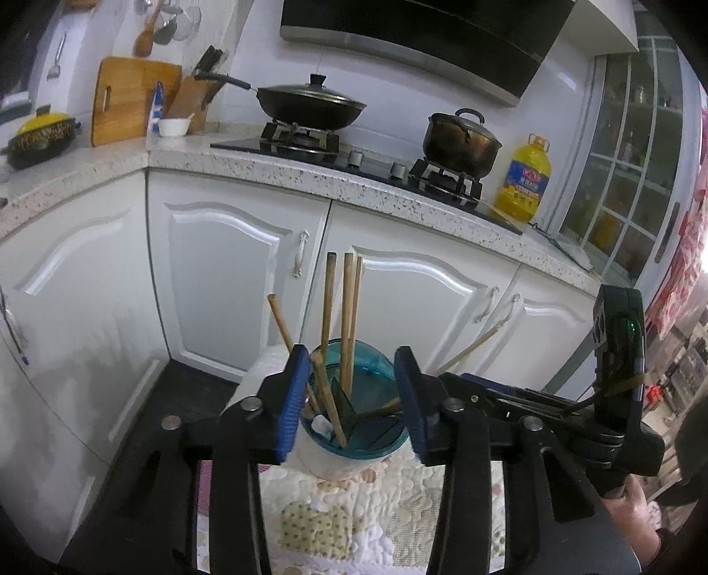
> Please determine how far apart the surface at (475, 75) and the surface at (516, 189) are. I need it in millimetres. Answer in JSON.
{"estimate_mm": 442}
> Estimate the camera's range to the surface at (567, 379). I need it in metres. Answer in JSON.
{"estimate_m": 0.71}
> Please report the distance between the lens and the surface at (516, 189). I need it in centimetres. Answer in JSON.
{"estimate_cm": 82}
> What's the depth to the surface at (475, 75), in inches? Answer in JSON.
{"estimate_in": 25}
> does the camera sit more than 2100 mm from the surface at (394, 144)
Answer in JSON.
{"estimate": false}
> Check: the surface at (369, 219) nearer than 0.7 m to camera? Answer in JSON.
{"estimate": true}
